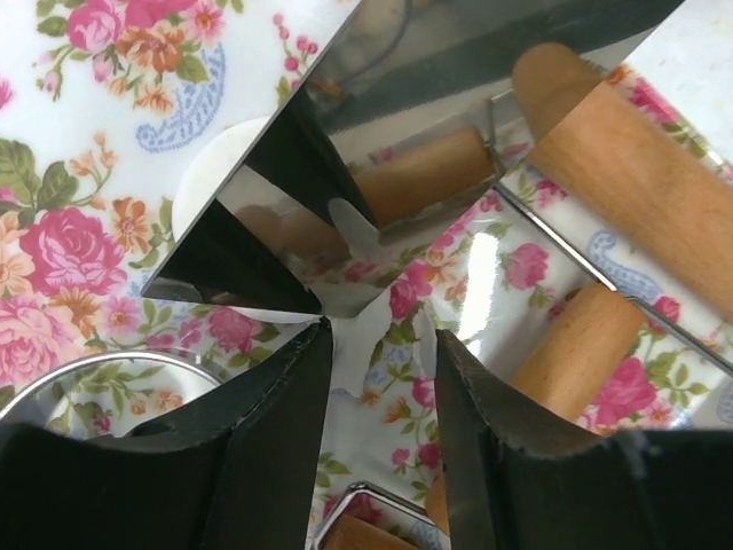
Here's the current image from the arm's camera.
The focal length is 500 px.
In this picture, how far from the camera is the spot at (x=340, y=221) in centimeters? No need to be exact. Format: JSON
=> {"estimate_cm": 13}
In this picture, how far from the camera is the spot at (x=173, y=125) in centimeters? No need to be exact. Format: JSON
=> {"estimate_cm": 16}
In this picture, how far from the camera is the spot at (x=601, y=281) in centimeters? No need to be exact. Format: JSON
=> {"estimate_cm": 16}
